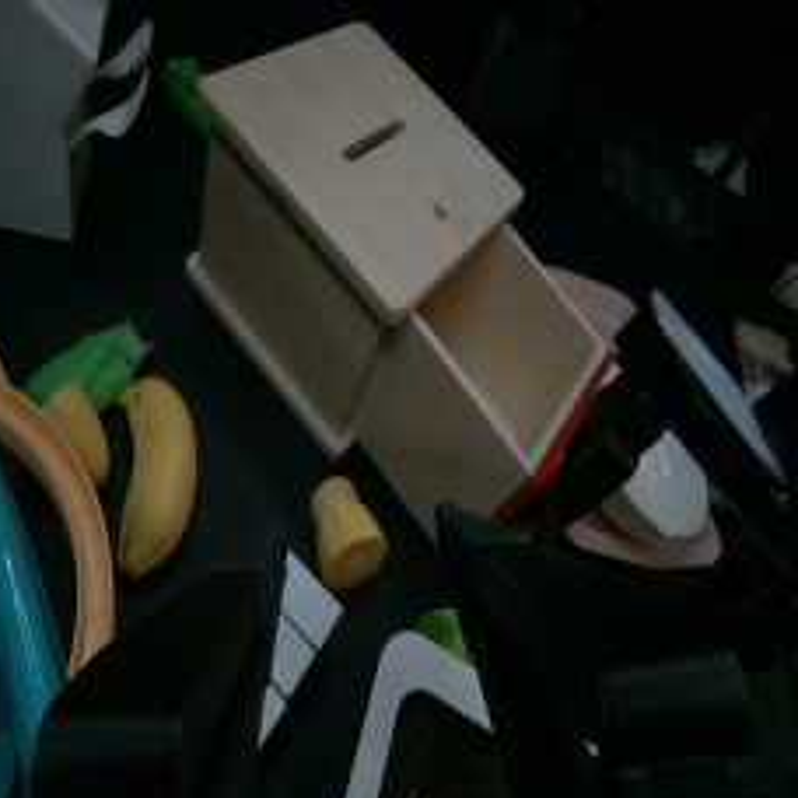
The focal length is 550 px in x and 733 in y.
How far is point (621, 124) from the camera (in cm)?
65.3
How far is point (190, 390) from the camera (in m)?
0.33
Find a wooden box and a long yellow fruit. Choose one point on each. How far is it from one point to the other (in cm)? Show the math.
Wooden box: at (358, 243), depth ≈ 27.1 cm
Long yellow fruit: at (155, 516), depth ≈ 26.9 cm
Difference across the image ≈ 14.2 cm
Depth difference = 27.1 − 26.9 = 0.2 cm
Distance = √(difference across the image² + depth difference²) = √(14.2² + 0.2²) = 14.2 cm
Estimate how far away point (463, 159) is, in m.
0.33
